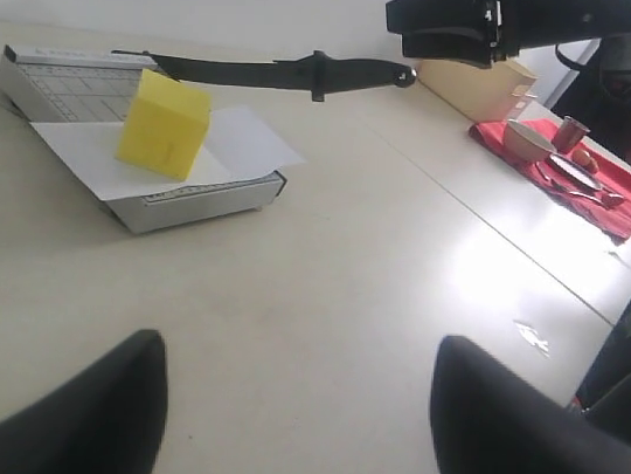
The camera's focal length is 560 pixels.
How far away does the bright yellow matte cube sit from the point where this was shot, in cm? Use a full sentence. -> The picture puts the bright yellow matte cube at a depth of 45.5 centimetres.
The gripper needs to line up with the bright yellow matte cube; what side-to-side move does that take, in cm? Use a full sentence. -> Measured left/right from the fingertips, the bright yellow matte cube sits 10.4 centimetres to the left.
